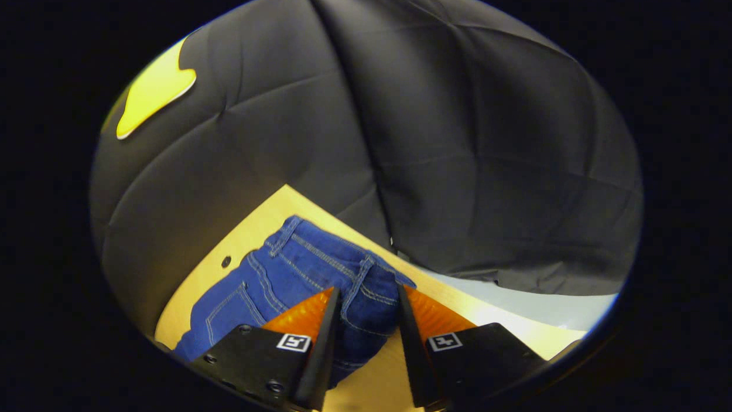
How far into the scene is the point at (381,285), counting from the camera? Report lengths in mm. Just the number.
131

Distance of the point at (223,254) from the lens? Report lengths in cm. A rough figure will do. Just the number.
23

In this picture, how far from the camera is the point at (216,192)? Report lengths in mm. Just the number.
213

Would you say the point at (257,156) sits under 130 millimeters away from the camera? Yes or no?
no

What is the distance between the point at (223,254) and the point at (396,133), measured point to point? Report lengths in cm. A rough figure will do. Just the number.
46

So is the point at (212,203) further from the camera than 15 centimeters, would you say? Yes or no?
yes

